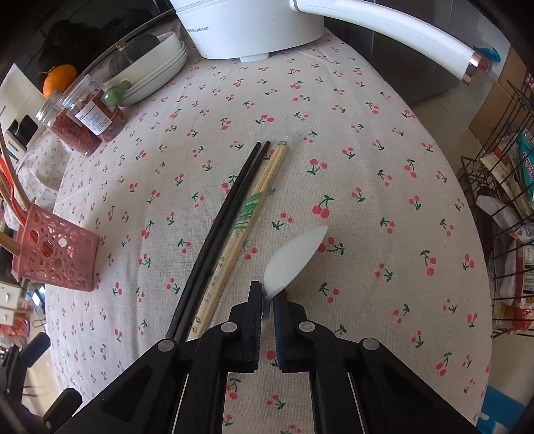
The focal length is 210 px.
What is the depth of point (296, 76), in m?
0.187
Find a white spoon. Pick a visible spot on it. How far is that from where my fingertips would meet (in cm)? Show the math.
Where the fingertips would meet: at (270, 291), depth ~ 12.9 cm
White spoon: at (295, 253), depth ~ 11.4 cm
Ahead = object depth - fingertip depth = 11.4 - 12.9 = -1.5 cm
Right of the fingertips ~ 1.4 cm
Down from the fingertips ~ -2.6 cm
Straight-line distance = sqrt(ahead**2 + right**2 + down**2) = sqrt((-1.5)**2 + 1.4**2 + (-2.6)**2) = 3.3 cm
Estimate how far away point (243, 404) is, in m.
0.106
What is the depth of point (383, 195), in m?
0.131
